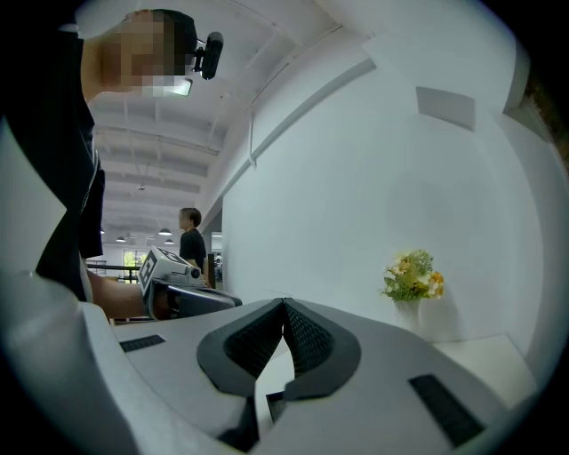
which one closer to camera, pixel (172, 195) or pixel (271, 148)? Answer: pixel (271, 148)
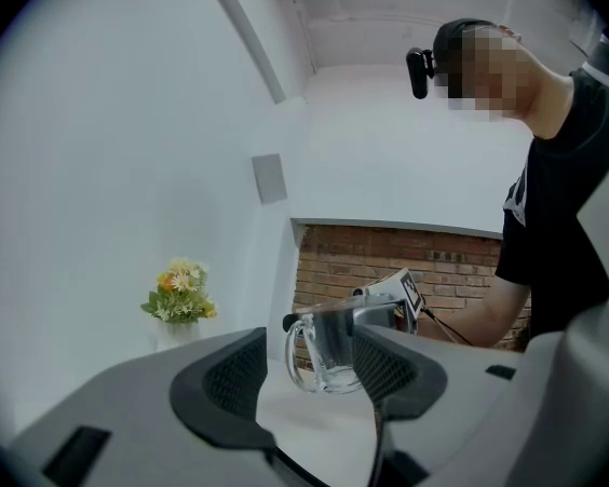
which one closer to camera, pixel (378, 167) or pixel (215, 194)? Answer: pixel (215, 194)
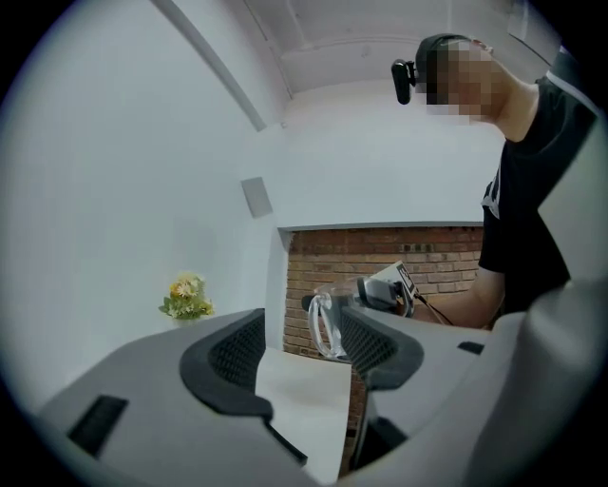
which one closer to camera, pixel (240, 194) or pixel (210, 237)? Answer: pixel (210, 237)
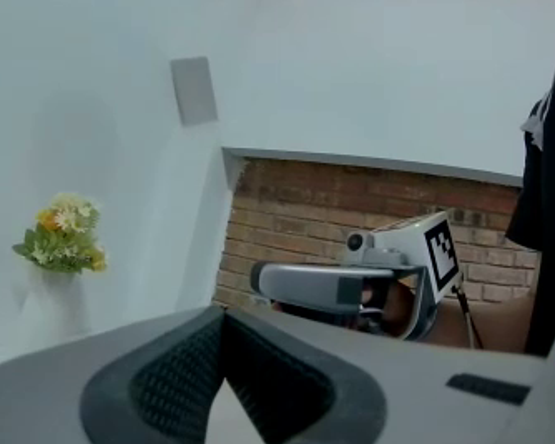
which one closer to camera, pixel (328, 133) or pixel (128, 93)? Answer: pixel (128, 93)
